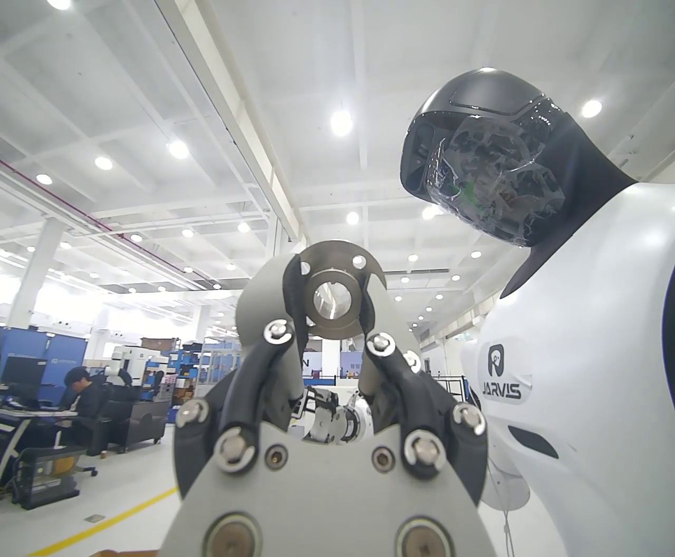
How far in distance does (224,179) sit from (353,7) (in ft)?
9.56

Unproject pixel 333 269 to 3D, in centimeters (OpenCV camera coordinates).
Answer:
(0.2, -0.6, 12.8)

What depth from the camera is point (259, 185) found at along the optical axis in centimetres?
379.0

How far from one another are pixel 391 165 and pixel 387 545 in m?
4.41

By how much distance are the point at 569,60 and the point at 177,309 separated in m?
8.89

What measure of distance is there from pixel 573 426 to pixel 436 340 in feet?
26.48

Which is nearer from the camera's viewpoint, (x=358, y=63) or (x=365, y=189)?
(x=358, y=63)

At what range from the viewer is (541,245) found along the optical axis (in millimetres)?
288

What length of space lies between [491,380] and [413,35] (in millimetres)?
3571

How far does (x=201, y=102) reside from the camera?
3.01 metres

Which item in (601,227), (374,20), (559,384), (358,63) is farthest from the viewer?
(358,63)

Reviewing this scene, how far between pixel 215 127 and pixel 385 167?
251.9 centimetres

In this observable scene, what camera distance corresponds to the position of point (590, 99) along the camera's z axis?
9.130 ft

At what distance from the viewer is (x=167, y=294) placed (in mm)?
6900

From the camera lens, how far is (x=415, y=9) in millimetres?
2280

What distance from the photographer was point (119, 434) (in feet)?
11.01

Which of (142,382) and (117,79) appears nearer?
(117,79)

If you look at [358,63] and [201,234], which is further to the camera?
[201,234]

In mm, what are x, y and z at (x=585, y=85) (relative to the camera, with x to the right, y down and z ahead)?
(3112, -2389, 2682)

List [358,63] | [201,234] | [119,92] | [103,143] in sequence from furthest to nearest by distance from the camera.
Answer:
[201,234] → [103,143] → [119,92] → [358,63]

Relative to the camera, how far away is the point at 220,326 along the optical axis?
7.04m

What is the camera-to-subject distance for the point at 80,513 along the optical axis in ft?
5.86

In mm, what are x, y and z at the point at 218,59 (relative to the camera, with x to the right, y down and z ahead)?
(-1172, -2345, 2512)
